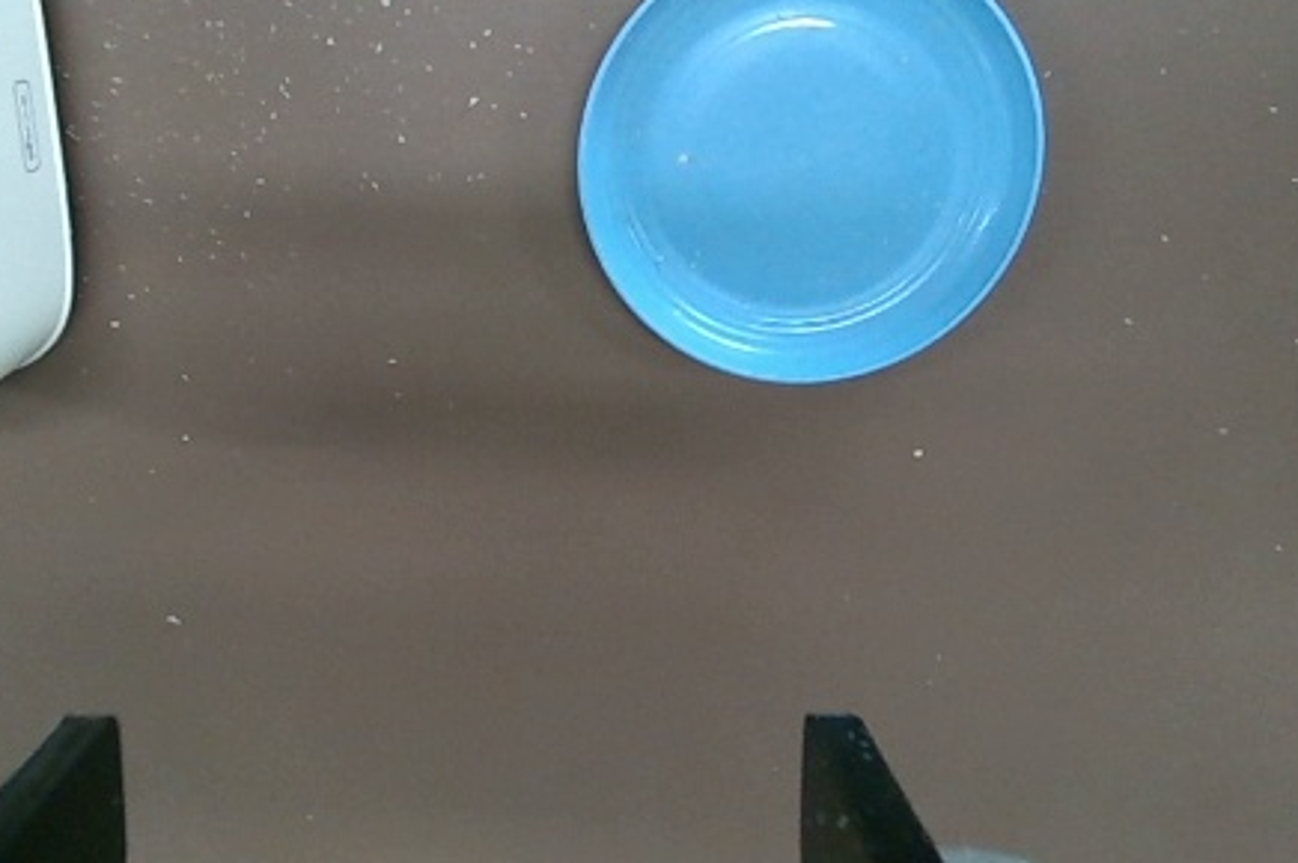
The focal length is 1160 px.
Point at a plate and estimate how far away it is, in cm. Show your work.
Position in the image: (811, 150)
Endpoints: (579, 153), (1043, 153)
Size in pixels = 1043 − 579 = 464 px
Physical size ≈ 19.9 cm
Distance = focal length × physical size / size in pixels = 1160 × 19.9 / 464 = 49.8 cm
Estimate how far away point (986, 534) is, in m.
0.57
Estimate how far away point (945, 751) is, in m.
0.60
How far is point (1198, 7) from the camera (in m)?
0.50
